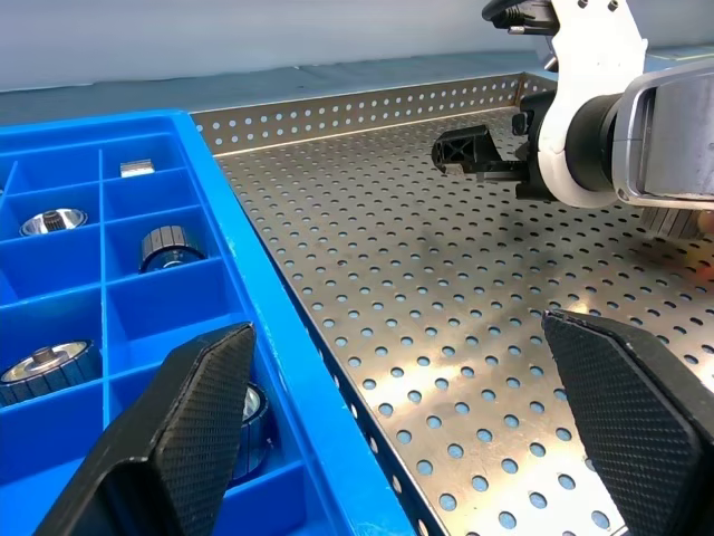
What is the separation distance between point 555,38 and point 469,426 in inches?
8.32

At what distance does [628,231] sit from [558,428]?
0.22 meters

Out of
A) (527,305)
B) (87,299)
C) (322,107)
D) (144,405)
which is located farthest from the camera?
(322,107)

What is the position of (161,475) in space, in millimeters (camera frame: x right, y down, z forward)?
(-27, 28, 60)

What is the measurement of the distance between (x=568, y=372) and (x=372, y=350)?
14.6 centimetres

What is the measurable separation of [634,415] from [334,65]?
71.1 centimetres

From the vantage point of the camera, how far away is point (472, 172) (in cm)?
30.9

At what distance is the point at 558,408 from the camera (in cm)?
20.7

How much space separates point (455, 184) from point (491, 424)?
0.853 ft

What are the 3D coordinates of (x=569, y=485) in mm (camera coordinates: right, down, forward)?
(87, 88, 179)

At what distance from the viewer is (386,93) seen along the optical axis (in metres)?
0.51

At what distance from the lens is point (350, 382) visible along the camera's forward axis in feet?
0.61

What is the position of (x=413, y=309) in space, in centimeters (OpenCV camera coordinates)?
(3.3, 2.4, 26.2)

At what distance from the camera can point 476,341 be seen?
24.5cm

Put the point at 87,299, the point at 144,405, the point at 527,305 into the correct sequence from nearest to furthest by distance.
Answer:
the point at 144,405, the point at 87,299, the point at 527,305

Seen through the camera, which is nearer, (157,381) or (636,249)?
(157,381)

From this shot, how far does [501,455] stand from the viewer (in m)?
0.19

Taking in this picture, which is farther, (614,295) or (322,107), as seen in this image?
(322,107)

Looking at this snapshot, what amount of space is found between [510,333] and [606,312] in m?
0.07

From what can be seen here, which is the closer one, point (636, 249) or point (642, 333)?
point (642, 333)

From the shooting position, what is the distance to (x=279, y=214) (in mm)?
361

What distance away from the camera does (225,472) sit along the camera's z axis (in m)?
0.08

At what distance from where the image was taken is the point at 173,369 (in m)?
0.08
